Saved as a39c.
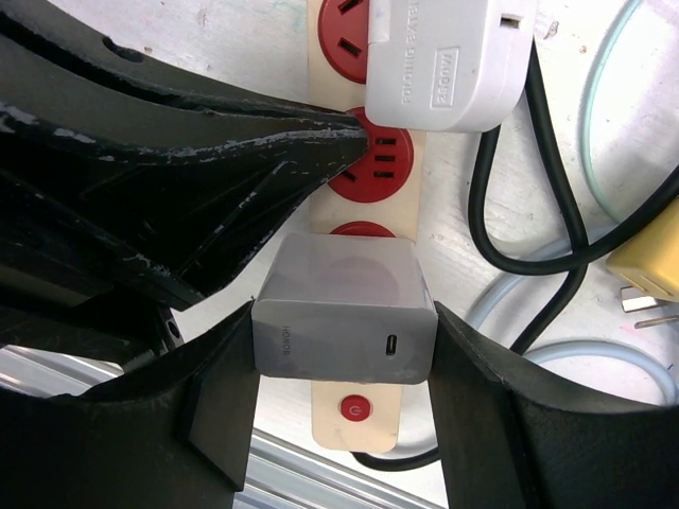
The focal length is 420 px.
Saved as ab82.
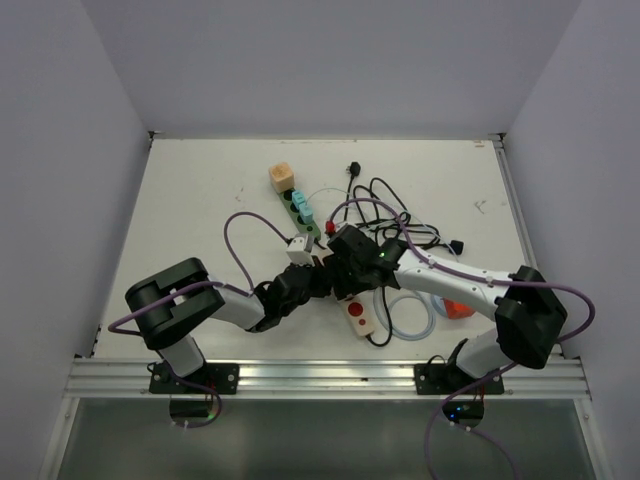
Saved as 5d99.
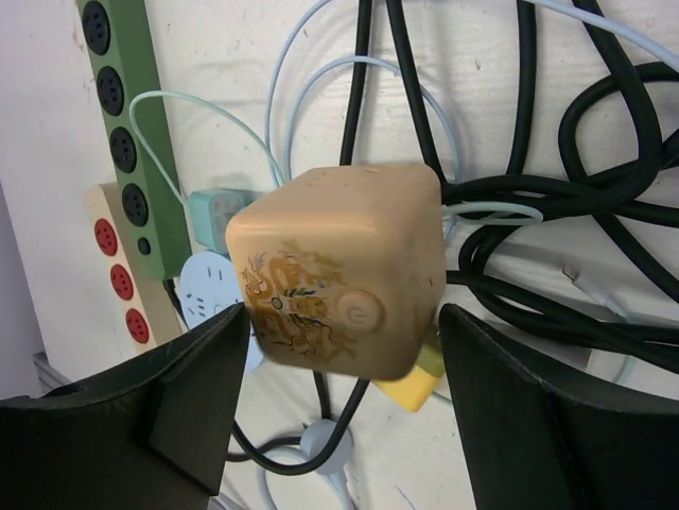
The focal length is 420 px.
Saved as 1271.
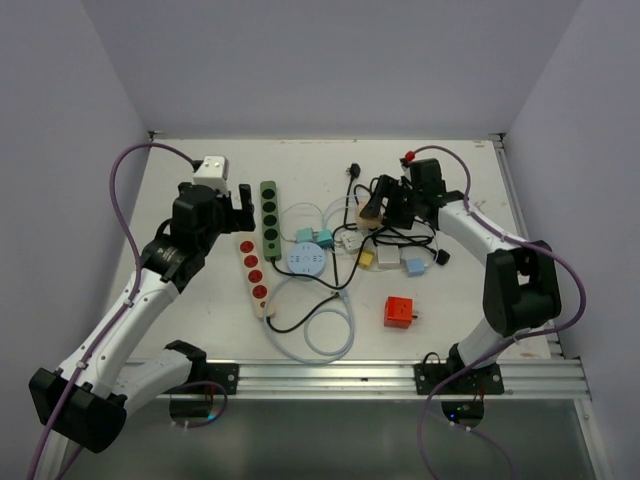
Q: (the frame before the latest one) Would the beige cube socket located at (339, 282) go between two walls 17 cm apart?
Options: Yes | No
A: Yes
